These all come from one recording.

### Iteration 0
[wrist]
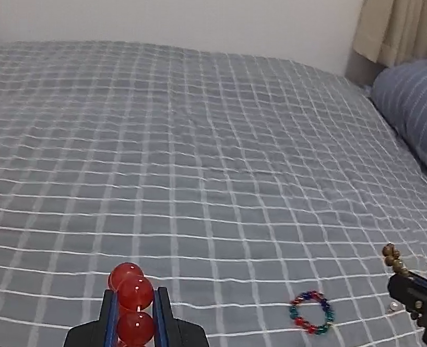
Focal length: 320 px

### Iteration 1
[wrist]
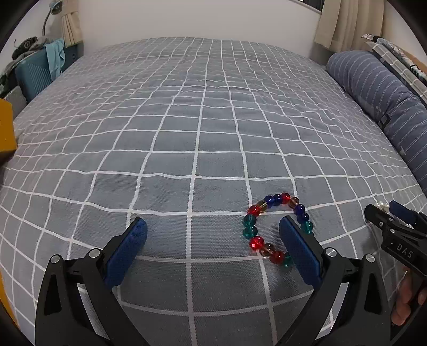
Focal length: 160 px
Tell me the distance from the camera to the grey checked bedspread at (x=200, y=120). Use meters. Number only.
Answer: 0.212
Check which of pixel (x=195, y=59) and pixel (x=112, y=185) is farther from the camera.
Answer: pixel (x=195, y=59)
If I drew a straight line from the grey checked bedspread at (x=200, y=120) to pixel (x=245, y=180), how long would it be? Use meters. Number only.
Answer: 0.111
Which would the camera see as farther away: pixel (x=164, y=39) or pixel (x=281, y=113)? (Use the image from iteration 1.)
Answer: pixel (x=164, y=39)
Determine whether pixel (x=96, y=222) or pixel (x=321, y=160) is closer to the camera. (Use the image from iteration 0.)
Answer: pixel (x=96, y=222)
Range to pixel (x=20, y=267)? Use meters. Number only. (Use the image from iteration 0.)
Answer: 0.315
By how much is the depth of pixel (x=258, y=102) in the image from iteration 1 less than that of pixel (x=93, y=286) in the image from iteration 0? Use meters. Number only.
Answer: 0.044
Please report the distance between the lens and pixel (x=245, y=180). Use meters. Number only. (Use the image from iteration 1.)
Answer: 0.149
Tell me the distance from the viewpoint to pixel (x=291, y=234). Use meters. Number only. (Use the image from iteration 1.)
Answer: 0.088
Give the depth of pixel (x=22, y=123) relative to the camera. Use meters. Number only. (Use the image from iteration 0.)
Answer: 0.603
